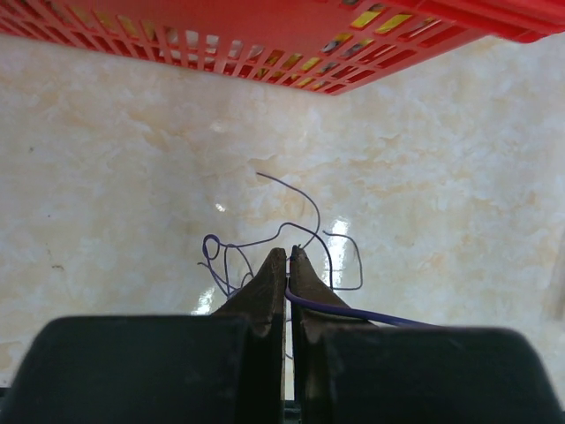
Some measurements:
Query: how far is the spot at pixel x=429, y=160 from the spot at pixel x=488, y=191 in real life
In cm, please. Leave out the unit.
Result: 9.4
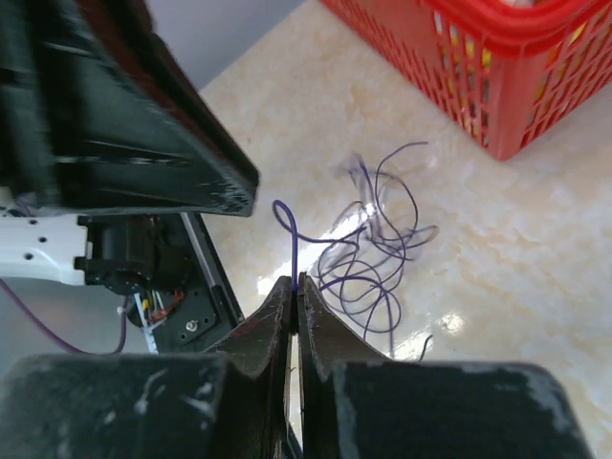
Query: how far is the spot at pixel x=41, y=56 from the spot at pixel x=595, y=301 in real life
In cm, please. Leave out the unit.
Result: 41.2
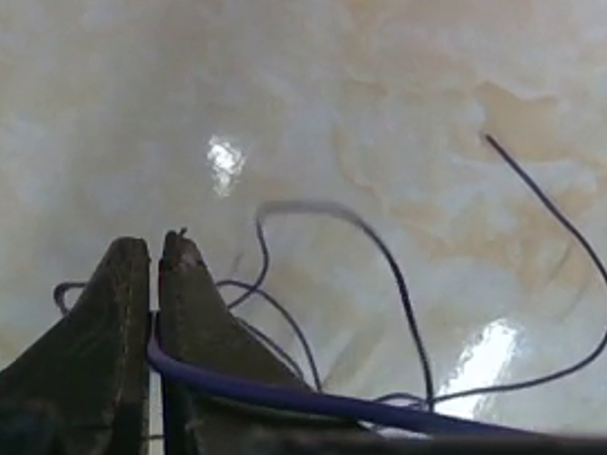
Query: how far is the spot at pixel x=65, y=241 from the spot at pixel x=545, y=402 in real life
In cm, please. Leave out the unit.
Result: 19.2
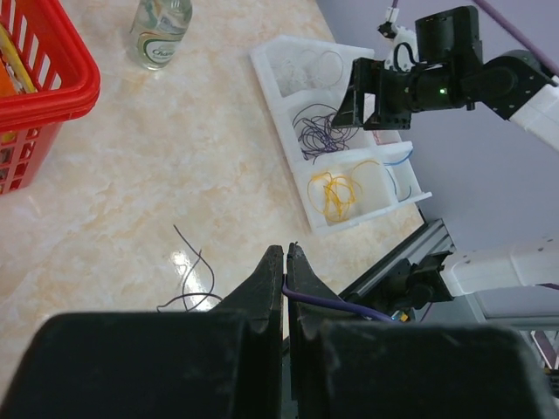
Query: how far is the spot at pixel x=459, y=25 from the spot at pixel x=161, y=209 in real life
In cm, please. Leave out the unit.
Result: 44.9
